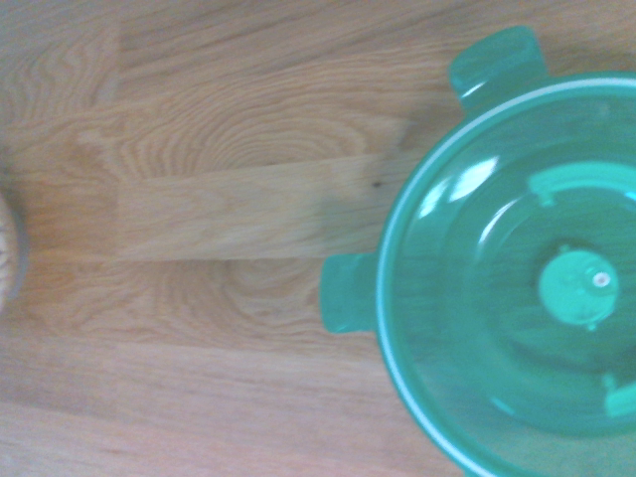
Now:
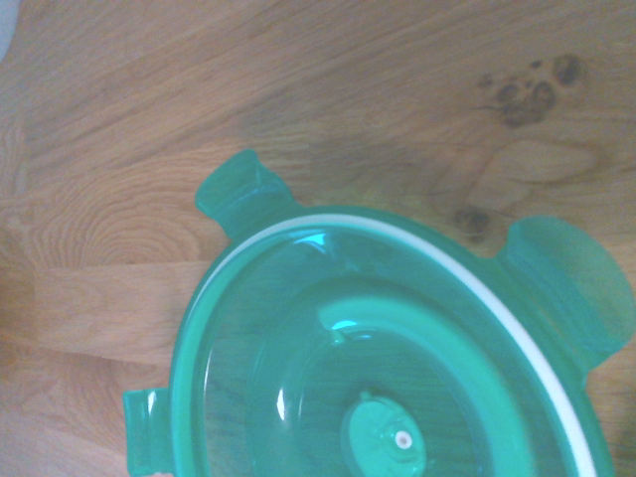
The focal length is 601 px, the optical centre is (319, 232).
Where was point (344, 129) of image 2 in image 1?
[561, 27]
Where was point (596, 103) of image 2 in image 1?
out of view
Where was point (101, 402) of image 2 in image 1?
[213, 305]
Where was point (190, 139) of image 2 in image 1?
[365, 43]
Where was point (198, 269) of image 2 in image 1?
[364, 163]
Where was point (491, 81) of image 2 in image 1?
out of view
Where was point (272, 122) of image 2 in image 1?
[474, 24]
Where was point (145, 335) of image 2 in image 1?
[285, 231]
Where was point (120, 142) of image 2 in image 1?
[266, 49]
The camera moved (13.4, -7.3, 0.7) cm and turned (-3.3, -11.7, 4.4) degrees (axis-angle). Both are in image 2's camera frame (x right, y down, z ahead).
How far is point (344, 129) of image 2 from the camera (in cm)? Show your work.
Same point in image 1: (561, 27)
Lens distortion: small
Corrected for the turn = (561, 27) rotated by (3.3, 11.7, -4.4) degrees = (706, -64)
Disparity in x = 706 - 344 = 362 px
Pixels from centre = 706 - 319 = 387 px
Depth = (focal length * move right - pixels from centre * move ahead) / disparity = (601 * 13.4 - 387 * 0.7) / 362 = (8053.4 - 270.9) / 362 = 7782.5 / 362 = 21.5 cm
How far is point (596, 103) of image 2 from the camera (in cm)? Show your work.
Same point in image 1: out of view, so can't triangulate
Estimated depth: about 16.0 cm
